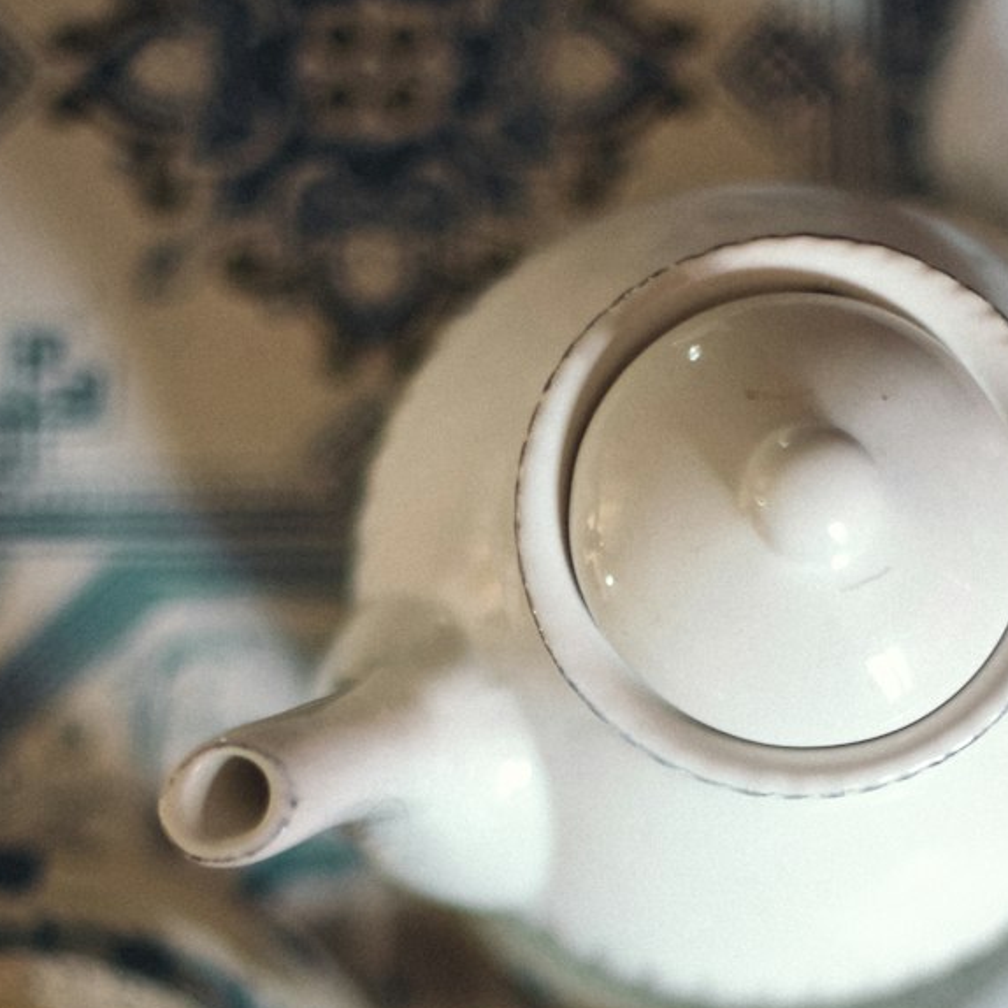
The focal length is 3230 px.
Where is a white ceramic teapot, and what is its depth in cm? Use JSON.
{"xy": [771, 610], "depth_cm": 51.6}
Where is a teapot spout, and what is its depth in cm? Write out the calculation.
Pixel: (381, 775)
Opposite edges: (165, 778), (541, 775)
Span in the image = sqrt((541 - 165)^2 + (778 - 775)^2) = 376 px
True span: about 6.5 cm
Depth = focal length * true span / span in the image = 3230 * 6.5 / 376 = 55.8 cm
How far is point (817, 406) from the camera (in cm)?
51.3
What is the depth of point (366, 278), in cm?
75.3
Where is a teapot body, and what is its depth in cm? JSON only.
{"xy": [799, 864], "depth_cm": 57.1}
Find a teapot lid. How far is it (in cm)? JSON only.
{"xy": [799, 515], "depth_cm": 50.0}
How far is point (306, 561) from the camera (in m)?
0.751
